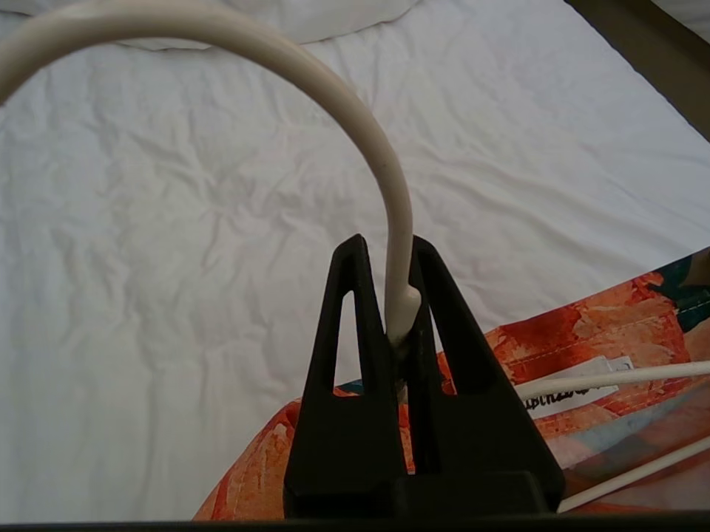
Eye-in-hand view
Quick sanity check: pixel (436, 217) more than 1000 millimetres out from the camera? No
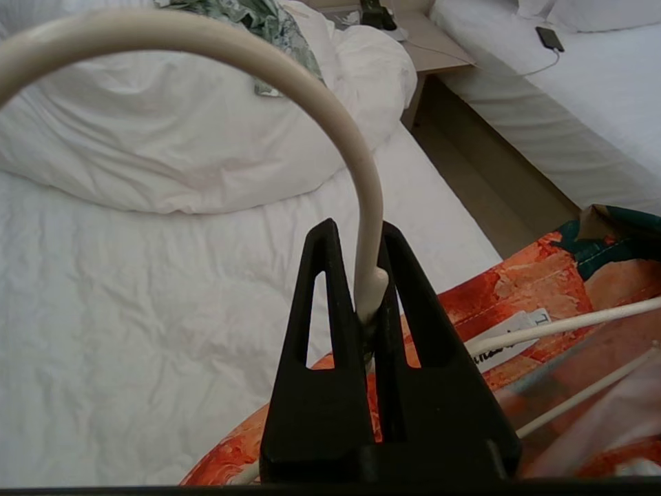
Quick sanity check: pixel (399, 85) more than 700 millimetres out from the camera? Yes
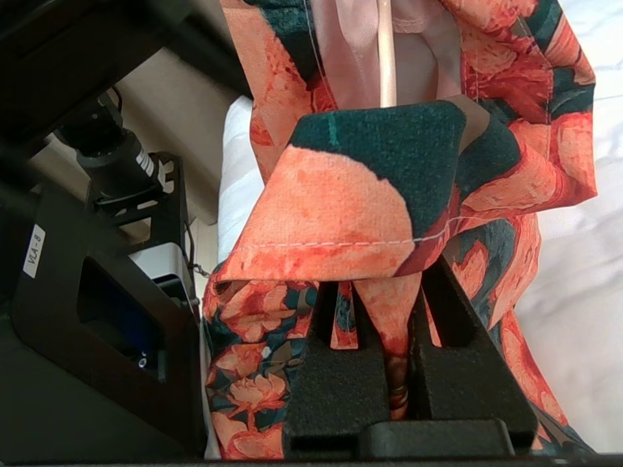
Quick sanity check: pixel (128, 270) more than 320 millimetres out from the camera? Yes
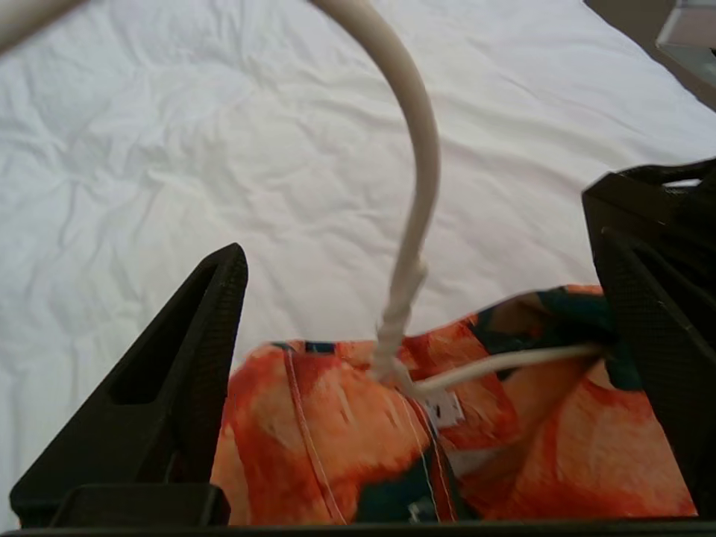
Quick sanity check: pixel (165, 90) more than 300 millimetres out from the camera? Yes
